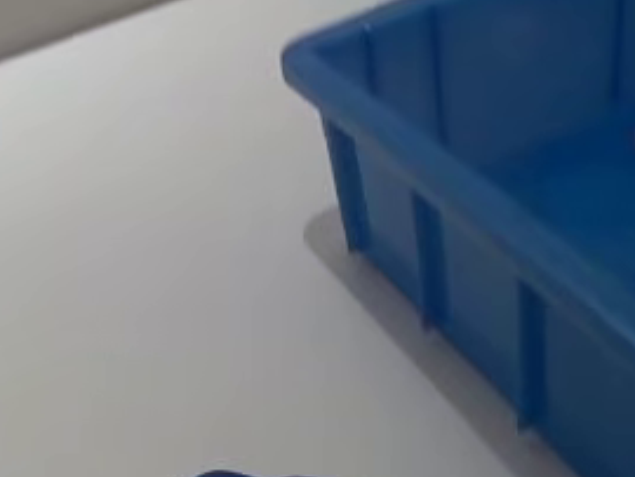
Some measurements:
So how far away from us is the spot at pixel <612, 442> in this picture? (Unit: centimetres) Round it. Format: JSON
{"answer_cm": 21}
How far off is the spot at pixel <205, 3> from the spot at pixel <612, 442>? (Unit: centimetres) Round it. Format: JSON
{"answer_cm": 36}
Can you tell if the spot at pixel <184, 252> is closer to the camera than the spot at pixel <612, 457>? Format: JSON
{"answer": false}
Farther one, the spot at pixel <95, 29> or the spot at pixel <118, 393>? Format: JSON
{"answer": "spot at pixel <95, 29>"}
Along the viewing direction, how far away is the spot at pixel <205, 3>? (Unit: centimetres) Round it. Format: JSON
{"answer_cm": 50}
Checking: how far is the spot at pixel <182, 1> from my camera right now? (Unit: centimetres) Round it. Format: JSON
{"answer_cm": 51}
Kindly provide the distance between the spot at pixel <95, 29> and the spot at pixel <118, 393>. (Unit: centimetres) Round it. Format: JSON
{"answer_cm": 28}
Distance of the spot at pixel <184, 252> relative to the spot at pixel <182, 1>? (Unit: centimetres) Round it. Format: JSON
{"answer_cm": 23}
